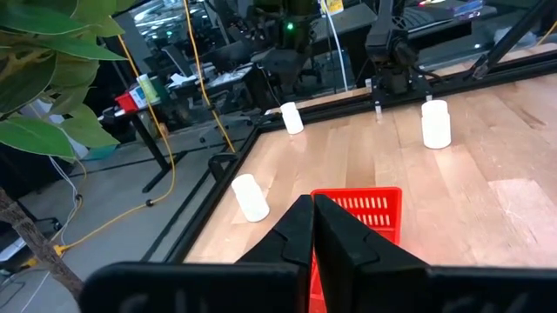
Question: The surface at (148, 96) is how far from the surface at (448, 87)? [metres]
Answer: 2.269 m

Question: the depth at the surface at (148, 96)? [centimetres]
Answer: It's about 230.8 cm away.

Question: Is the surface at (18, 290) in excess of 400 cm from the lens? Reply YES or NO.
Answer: NO

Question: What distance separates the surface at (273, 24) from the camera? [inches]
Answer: Maybe 20.3 in.

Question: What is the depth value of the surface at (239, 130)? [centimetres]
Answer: 339.0 cm, roughly.

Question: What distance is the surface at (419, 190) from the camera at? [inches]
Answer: Around 15.7 in.

